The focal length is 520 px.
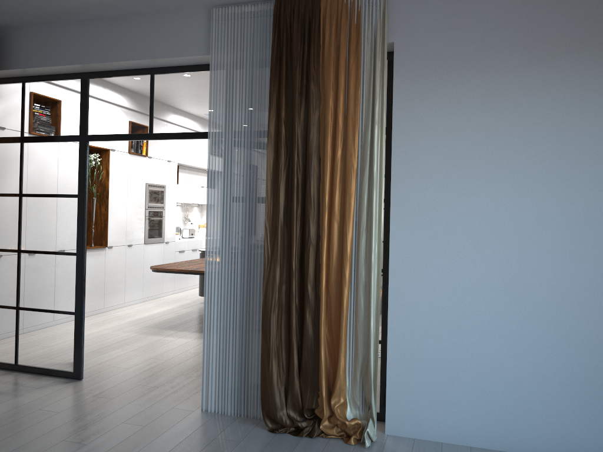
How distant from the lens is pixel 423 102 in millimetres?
3538

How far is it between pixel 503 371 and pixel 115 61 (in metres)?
3.72

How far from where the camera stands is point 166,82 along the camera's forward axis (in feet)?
14.3

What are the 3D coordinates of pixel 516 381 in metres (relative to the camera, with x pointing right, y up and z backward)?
(1.38, -1.08, -3.35)

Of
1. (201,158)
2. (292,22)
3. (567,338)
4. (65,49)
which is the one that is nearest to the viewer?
(567,338)

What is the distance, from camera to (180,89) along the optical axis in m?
4.33

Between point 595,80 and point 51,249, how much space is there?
447cm

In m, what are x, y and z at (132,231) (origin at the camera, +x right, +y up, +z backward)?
(-2.67, -0.30, -8.24)

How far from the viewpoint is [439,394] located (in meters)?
3.49

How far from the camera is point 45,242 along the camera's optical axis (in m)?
4.70

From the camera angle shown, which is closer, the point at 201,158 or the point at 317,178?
the point at 317,178

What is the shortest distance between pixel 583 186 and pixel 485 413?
1.58 metres

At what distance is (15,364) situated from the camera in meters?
4.78

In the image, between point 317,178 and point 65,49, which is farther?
point 65,49

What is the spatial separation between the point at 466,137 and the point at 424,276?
0.97 m

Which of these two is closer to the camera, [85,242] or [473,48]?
[473,48]

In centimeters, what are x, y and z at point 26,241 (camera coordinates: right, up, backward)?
(-251, -27, -477)

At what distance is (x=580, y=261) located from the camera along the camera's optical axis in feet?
10.7

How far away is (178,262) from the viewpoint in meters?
7.20

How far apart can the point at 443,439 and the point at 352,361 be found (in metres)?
0.78

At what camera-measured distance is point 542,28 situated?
131 inches

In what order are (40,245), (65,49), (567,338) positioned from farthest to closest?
(40,245)
(65,49)
(567,338)

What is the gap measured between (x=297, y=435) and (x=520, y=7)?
3.18m
